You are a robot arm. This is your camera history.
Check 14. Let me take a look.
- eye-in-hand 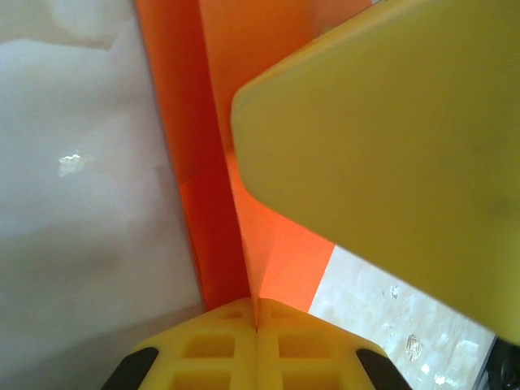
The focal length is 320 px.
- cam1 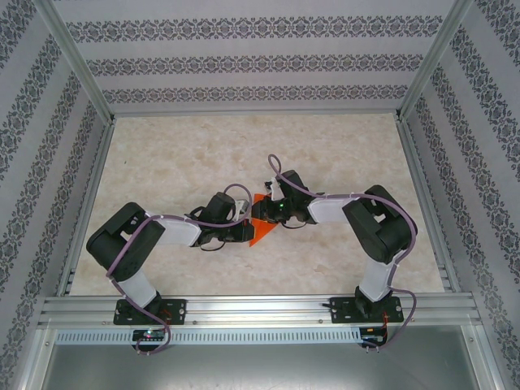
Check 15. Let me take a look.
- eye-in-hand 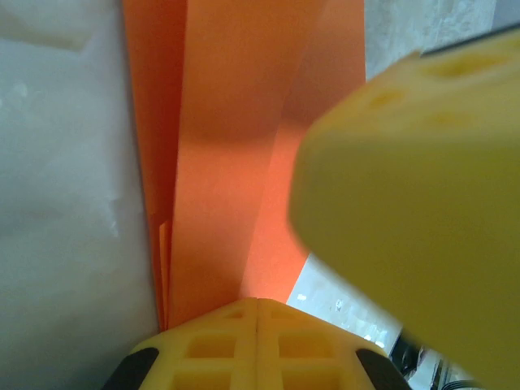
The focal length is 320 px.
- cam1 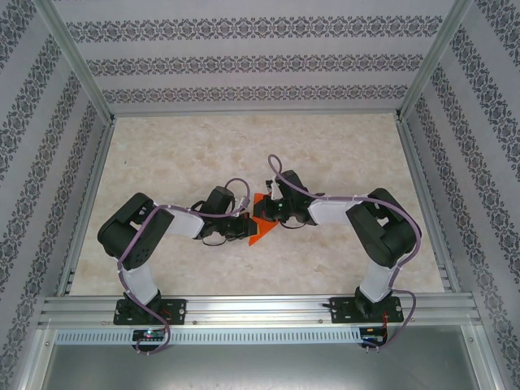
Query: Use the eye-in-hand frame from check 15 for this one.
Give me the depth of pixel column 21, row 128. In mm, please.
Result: 45 millimeters
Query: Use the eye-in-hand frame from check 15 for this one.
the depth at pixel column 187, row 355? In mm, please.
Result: 66 millimeters
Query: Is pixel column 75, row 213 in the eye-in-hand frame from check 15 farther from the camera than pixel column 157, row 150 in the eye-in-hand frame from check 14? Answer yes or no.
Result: no
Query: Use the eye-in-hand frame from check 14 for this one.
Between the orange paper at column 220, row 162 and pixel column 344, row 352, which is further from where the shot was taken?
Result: the orange paper at column 220, row 162
